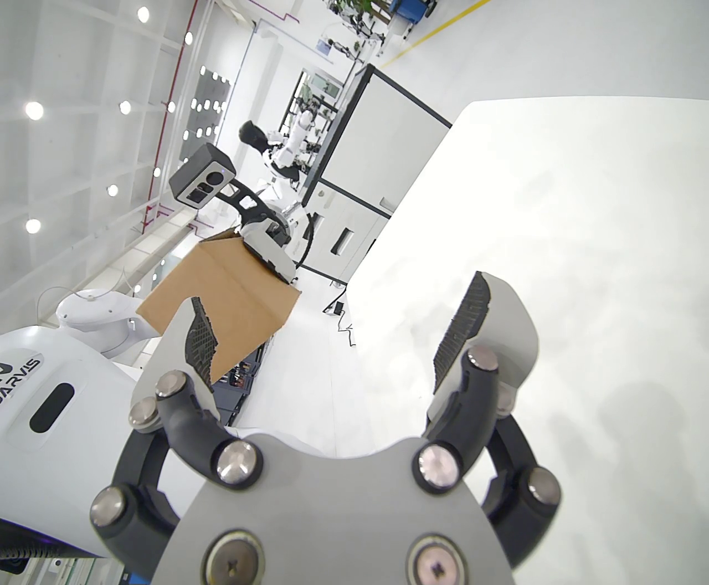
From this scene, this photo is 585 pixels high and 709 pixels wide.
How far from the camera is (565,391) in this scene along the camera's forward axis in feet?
0.776

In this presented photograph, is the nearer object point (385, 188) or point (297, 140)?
point (385, 188)

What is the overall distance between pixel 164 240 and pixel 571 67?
6636 mm

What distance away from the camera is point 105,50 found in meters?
3.570

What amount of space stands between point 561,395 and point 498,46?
2.628m

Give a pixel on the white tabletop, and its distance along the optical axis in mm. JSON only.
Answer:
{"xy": [554, 221], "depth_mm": 308}

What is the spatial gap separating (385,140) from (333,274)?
568mm

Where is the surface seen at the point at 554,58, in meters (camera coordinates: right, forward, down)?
(1.147, 1.277, -1.222)

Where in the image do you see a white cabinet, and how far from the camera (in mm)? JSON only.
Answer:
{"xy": [354, 182], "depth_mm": 940}

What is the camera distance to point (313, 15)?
4569 mm

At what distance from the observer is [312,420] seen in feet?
7.647

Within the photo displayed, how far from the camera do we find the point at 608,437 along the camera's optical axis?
0.636ft

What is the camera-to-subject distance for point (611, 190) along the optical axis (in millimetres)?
256

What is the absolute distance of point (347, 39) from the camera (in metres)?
4.816

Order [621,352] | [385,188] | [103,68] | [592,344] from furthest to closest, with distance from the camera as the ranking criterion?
[103,68] → [385,188] → [592,344] → [621,352]

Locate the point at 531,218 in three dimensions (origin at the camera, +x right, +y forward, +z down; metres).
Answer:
(0.252, 0.340, -0.089)

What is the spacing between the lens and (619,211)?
0.244 metres

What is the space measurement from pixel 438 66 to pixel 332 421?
11.804 ft

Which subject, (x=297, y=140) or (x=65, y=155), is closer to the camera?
(x=297, y=140)
